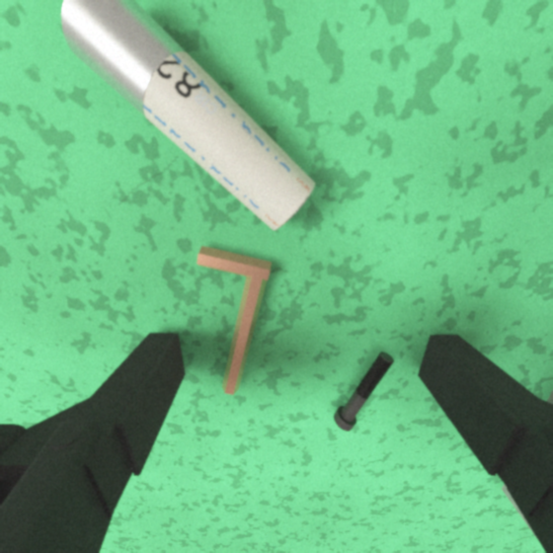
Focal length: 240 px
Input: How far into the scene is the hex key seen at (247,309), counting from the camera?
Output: Around 7 cm
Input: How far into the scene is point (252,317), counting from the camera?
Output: Around 7 cm
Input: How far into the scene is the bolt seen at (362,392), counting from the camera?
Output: Around 8 cm
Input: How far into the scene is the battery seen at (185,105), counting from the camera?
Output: Around 4 cm
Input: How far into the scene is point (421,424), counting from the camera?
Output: Around 10 cm
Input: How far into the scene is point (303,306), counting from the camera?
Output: Around 8 cm
